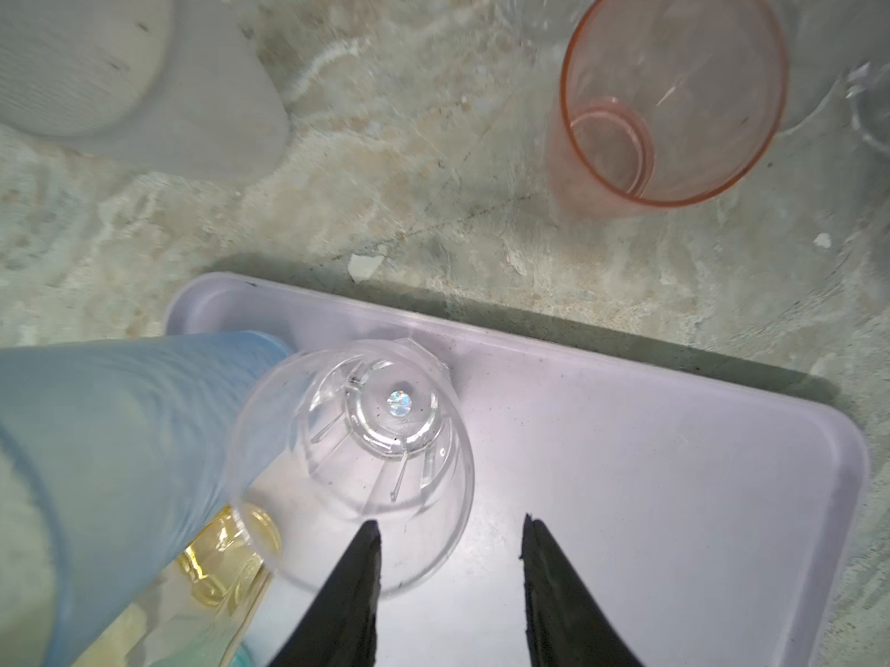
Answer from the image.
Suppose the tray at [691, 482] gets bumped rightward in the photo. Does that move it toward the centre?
no
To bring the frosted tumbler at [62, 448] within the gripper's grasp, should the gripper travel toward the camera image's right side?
no
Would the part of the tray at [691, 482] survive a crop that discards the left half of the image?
yes
